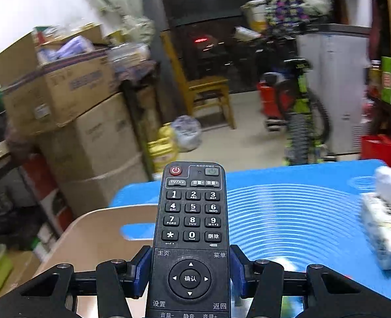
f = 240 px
[request] Can you tell if the bicycle located at (304, 118) is closer to the camera than the remote control located at (190, 227)? True or false?
[reply] False.
[request] Could you tell me how far apart the remote control located at (190, 227) and the tabletop located at (307, 207) really are?
[reply] Best guess: 14.2 in.
[request] Measure how far the bicycle located at (304, 118) and the surface at (66, 31) are from each other.
[reply] Looks like 60.9 in.
[request] From this vantage point, how far off is the surface at (136, 52)?
[reply] It's about 53.6 in away.
[request] I want to know how far the tabletop located at (307, 207) is from the camera.
[reply] Depth: 16.3 in.
[request] the depth at the surface at (322, 247)?
[reply] Estimated at 12.8 in.
[request] Which is nearer to the camera, would you say: the surface at (66, 31) or the surface at (280, 280)?
[reply] The surface at (280, 280), I think.
[request] I'm trying to tell which is farther from the camera, the surface at (320, 38) or the surface at (187, 43).
[reply] The more distant is the surface at (187, 43).
